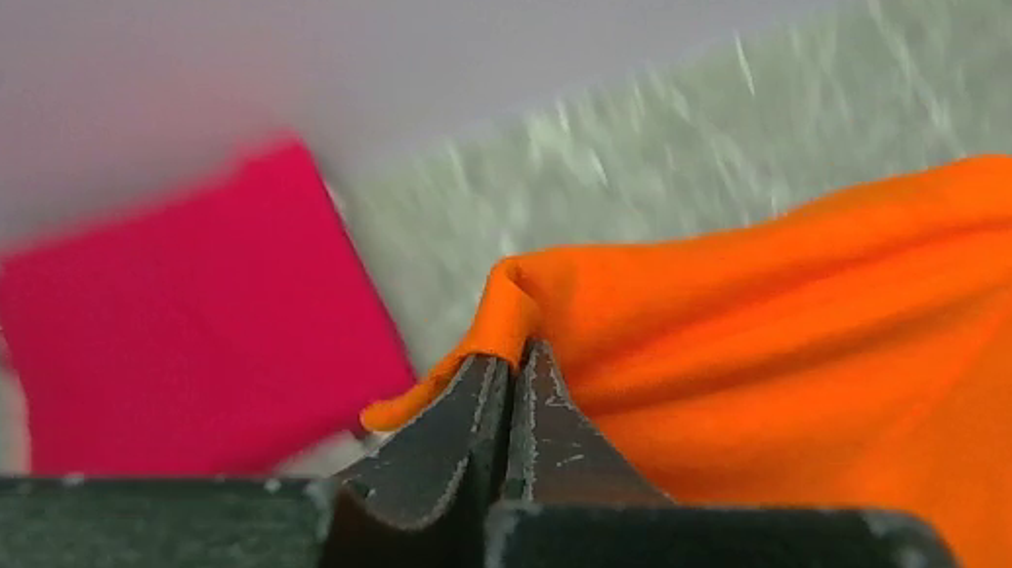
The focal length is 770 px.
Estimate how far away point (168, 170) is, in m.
0.548
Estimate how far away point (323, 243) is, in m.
0.522
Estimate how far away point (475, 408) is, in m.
0.103
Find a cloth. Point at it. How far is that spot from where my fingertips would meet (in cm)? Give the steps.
Where the fingertips would meet: pixel (519, 355), depth ≈ 14.9 cm
Cloth: pixel (208, 332), depth ≈ 48.8 cm
Forward = object depth − fingertip depth = 48.8 − 14.9 = 33.9 cm
Right of the fingertips ≈ -21.3 cm
Down from the fingertips ≈ 2.6 cm
Distance = √(forward² + right² + down²) = √(33.9² + (-21.3)² + 2.6²) = 40.1 cm
